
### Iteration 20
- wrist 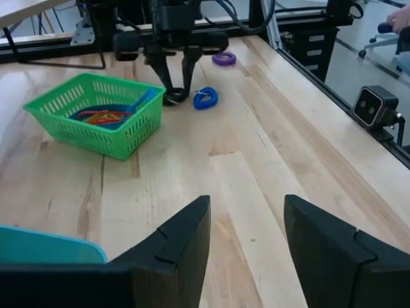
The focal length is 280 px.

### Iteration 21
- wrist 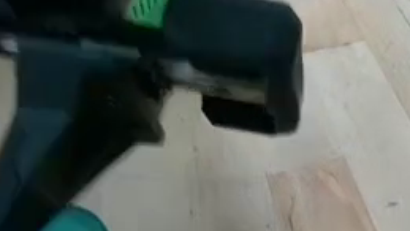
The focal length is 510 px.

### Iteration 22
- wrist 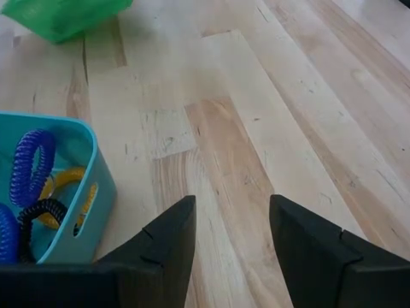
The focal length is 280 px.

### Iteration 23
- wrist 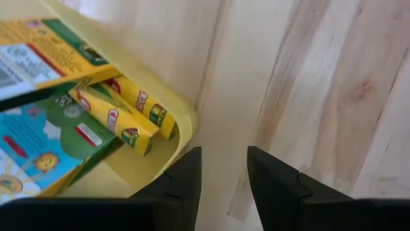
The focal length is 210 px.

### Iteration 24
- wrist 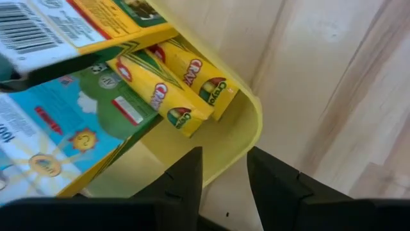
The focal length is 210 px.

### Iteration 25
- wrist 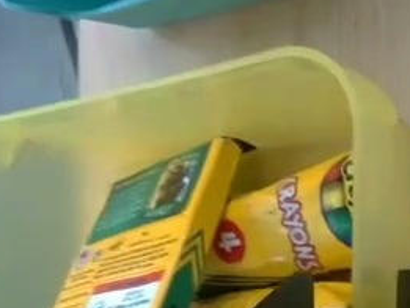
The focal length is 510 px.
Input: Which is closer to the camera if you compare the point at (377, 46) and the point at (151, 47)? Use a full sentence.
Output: Between the point at (151, 47) and the point at (377, 46), the nearer to the camera turns out to be the point at (377, 46).
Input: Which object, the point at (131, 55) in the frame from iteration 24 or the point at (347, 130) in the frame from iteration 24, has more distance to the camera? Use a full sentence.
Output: Seen from the camera, of the point at (131, 55) in the frame from iteration 24 and the point at (347, 130) in the frame from iteration 24 the further one is the point at (347, 130) in the frame from iteration 24.
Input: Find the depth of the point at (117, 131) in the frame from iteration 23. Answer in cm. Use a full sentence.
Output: The range from the camera to the point at (117, 131) in the frame from iteration 23 is 16.0cm.
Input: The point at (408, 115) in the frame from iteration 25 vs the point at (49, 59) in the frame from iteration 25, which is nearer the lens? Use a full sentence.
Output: Looking at the point at (408, 115) in the frame from iteration 25 and the point at (49, 59) in the frame from iteration 25, the camera sits closer to the point at (408, 115) in the frame from iteration 25.
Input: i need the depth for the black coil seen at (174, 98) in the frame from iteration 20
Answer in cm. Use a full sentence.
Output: In camera coordinates, the black coil seen at (174, 98) in the frame from iteration 20 has a depth of 46.0cm.
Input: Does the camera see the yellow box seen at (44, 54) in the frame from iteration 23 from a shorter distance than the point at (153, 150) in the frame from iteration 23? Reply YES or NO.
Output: YES
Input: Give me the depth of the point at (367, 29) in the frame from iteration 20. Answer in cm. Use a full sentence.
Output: The depth of the point at (367, 29) in the frame from iteration 20 is 289.5cm.
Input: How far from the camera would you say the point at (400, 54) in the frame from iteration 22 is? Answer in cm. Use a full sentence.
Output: The z-distance from the camera to the point at (400, 54) in the frame from iteration 22 is 26.7cm.
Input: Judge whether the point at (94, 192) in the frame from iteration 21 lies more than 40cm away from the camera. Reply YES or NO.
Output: NO
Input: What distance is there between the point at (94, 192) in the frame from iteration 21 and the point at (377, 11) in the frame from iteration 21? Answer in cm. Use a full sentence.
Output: The direct distance between the point at (94, 192) in the frame from iteration 21 and the point at (377, 11) in the frame from iteration 21 works out to 22.0cm.
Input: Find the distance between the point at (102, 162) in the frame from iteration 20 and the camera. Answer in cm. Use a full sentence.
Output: The estimated depth of the point at (102, 162) in the frame from iteration 20 from the camera is 36.0cm.
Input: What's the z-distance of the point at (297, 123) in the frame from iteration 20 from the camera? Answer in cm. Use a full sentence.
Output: From the lens, the point at (297, 123) in the frame from iteration 20 is about 40.3cm away.
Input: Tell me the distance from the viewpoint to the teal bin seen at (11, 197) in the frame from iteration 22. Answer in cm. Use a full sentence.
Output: The distance between the lens and the teal bin seen at (11, 197) in the frame from iteration 22 is 17.5cm.
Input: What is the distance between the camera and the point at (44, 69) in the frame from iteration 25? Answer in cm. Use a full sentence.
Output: Relative to the camera, the point at (44, 69) in the frame from iteration 25 sits at a depth of 213.1cm.
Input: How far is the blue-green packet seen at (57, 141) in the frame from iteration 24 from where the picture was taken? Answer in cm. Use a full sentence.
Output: The photo places the blue-green packet seen at (57, 141) in the frame from iteration 24 at a depth of 12.0cm.
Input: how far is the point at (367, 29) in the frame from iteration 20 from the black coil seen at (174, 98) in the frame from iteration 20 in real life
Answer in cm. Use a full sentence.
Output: The distance from the black coil seen at (174, 98) in the frame from iteration 20 to the point at (367, 29) in the frame from iteration 20 is 329.8cm.
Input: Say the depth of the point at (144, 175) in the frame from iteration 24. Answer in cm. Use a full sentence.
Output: The point at (144, 175) in the frame from iteration 24 has a depth from the camera of 19.8cm.
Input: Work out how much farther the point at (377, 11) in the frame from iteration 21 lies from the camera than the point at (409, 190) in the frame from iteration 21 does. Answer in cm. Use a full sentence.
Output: The difference in camera distance, the point at (377, 11) in the frame from iteration 21 minus the point at (409, 190) in the frame from iteration 21, is 11.0cm.
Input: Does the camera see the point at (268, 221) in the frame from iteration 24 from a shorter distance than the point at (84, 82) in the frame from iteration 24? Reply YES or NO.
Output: YES
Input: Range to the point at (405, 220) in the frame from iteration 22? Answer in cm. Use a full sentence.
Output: The distance between the lens and the point at (405, 220) in the frame from iteration 22 is 18.3cm.
